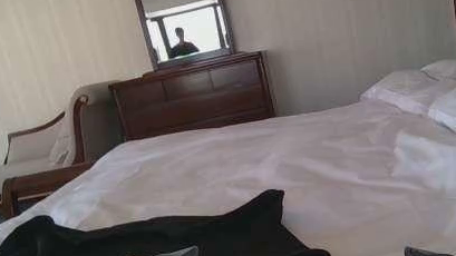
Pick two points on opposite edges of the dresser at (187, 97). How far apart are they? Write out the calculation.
Physical size ≈ 114.8 cm
Opposite edges: (118, 111), (268, 82)
Size in pixels = √((268 − 118)² + (111 − 82)²) = 153 px
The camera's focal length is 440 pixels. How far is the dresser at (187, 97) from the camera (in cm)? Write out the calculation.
Distance from the camera = focal length × physical size ÷ size in pixels = 440 × 114.8 ÷ 153 = 330.1 cm
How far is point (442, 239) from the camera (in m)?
0.567
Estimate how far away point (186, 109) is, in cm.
326.0
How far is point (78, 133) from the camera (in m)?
3.065
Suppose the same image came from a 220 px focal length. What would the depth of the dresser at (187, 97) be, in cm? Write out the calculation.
Distance from the camera = focal length × physical size ÷ size in pixels = 220 × 114.8 ÷ 153 = 165.1 cm
